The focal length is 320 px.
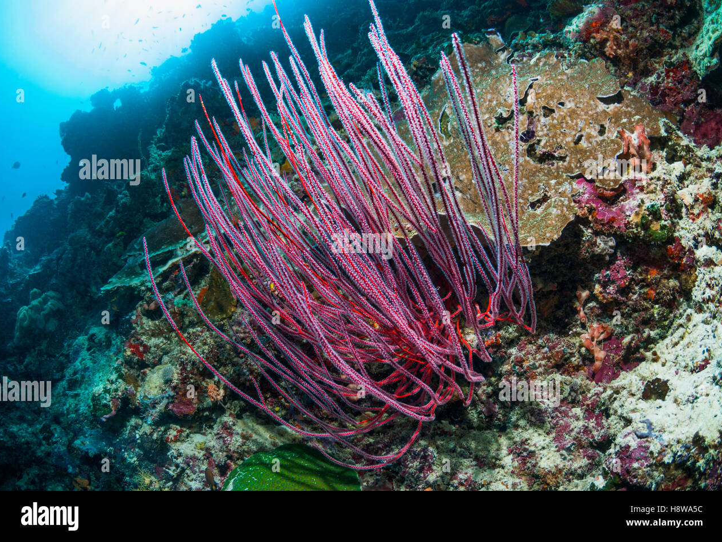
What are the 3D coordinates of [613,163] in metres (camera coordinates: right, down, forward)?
(1.71, -0.72, 2.14)

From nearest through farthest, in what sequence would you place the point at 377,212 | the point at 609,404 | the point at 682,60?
the point at 377,212
the point at 609,404
the point at 682,60

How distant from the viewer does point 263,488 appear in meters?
2.59

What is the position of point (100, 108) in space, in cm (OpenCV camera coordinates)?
(-967, -601, 1187)

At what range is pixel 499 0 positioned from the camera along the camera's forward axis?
19.4 ft

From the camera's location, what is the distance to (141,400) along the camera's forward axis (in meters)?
3.55

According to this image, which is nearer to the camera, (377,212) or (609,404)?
(377,212)

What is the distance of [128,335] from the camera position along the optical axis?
168 inches

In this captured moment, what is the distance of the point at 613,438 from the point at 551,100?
7.95 feet

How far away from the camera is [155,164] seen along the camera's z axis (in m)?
6.62

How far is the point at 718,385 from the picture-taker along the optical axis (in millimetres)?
1843

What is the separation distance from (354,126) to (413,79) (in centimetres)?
402

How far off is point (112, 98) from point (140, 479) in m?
14.1

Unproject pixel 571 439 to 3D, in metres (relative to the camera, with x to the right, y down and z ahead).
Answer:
(1.47, 1.17, 2.21)

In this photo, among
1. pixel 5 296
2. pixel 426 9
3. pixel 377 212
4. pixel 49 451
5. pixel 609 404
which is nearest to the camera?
pixel 377 212

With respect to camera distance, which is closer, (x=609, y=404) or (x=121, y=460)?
(x=609, y=404)

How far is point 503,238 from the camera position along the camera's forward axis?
5.44ft

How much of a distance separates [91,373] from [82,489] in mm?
1669

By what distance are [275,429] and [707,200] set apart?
3.81m

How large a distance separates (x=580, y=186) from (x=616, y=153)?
1.01 feet

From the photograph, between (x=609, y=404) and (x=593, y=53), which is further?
(x=593, y=53)

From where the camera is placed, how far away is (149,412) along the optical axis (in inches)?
137

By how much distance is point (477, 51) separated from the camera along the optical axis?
3070mm
